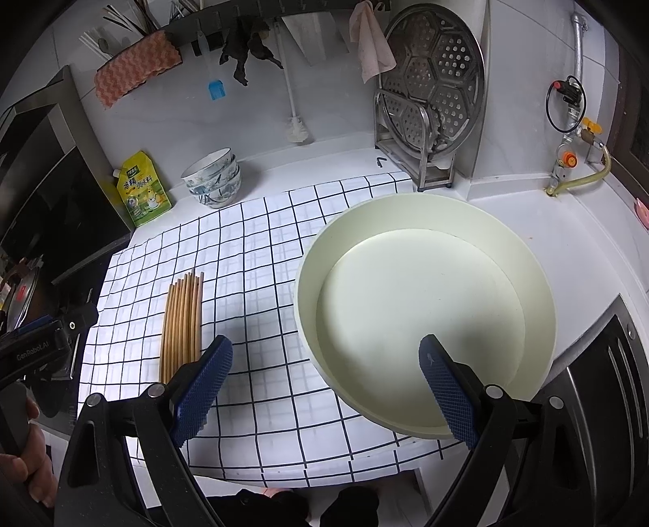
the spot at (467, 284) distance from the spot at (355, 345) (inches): 6
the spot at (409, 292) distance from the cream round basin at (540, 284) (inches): 7
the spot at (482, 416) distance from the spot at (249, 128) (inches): 24
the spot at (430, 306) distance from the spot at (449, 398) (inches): 8
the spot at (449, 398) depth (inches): 3
